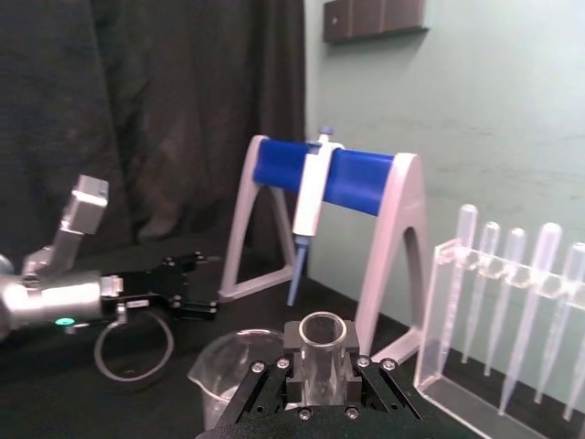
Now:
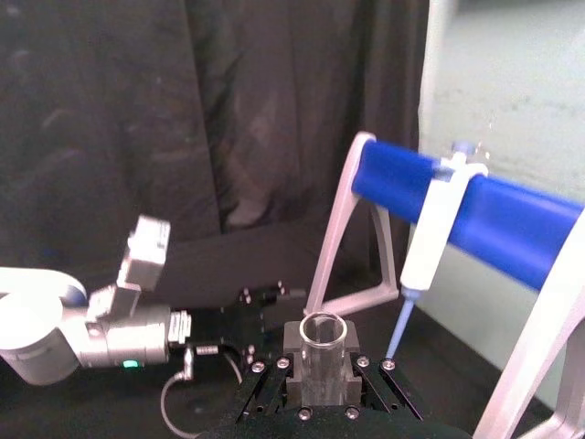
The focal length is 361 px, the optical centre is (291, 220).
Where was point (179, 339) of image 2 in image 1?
[113, 294]
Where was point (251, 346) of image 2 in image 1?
[177, 295]
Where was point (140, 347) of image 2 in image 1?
[75, 302]
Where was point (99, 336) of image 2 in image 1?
[35, 292]
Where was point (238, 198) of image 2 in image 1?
[150, 212]
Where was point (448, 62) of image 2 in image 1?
[324, 94]
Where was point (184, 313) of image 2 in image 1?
[114, 276]
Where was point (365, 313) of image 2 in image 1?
[273, 289]
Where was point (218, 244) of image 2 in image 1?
[132, 254]
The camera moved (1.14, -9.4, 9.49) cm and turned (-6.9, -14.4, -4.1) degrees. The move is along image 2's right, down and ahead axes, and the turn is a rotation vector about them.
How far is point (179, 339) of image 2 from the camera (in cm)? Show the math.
Same point in image 1: (113, 294)
Lens distortion: small
Without the rotation = (113, 294) rotated by (6.9, 14.4, 4.1) degrees = (214, 237)
Disparity in y = 237 − 339 = -102 px
Pixels from centre = 237 − 220 = 17 px
Depth = (focal length × move down − pixels from centre × move ahead) / disparity = (361 × (-9.4) − 17 × 9.49) / (-102) = (-3393.4 − 161.33) / (-102) = -3554.73 / (-102) = 34.9 cm
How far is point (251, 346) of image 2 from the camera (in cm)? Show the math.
Same point in image 1: (177, 295)
Lens distortion: small
Without the rotation = (177, 295) rotated by (6.9, 14.4, 4.1) degrees = (269, 243)
Disparity in y = 243 − 346 = -103 px
Pixels from centre = 243 − 220 = 23 px
Depth = (focal length × move down − pixels from centre × move ahead) / disparity = (361 × (-9.4) − 23 × 9.49) / (-103) = (-3393.4 − 218.27) / (-103) = -3611.67 / (-103) = 35.1 cm
